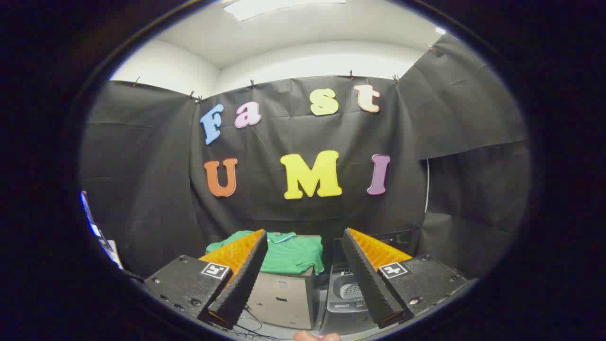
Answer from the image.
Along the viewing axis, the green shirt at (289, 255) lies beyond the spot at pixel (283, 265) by 6.9 cm.
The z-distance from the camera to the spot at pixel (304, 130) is 95.3 cm.
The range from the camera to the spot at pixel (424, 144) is 77.0 cm.
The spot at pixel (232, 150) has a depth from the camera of 100.7 cm.
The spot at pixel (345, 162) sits 93.6 cm from the camera.
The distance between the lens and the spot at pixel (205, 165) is 102.9 cm.
